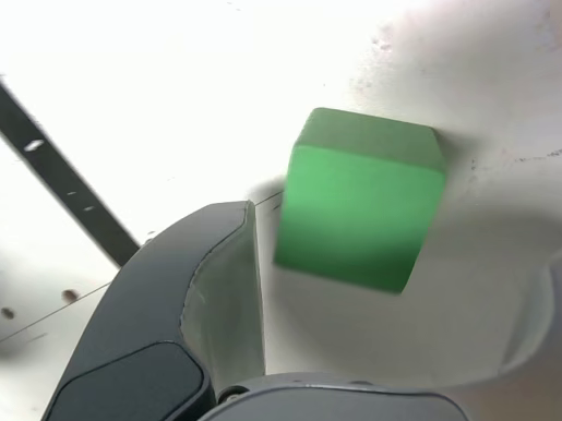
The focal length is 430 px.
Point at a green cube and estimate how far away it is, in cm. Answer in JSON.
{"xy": [366, 176], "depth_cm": 10.9}
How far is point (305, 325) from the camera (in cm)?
19.2
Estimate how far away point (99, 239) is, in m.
0.196
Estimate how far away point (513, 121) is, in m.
0.130
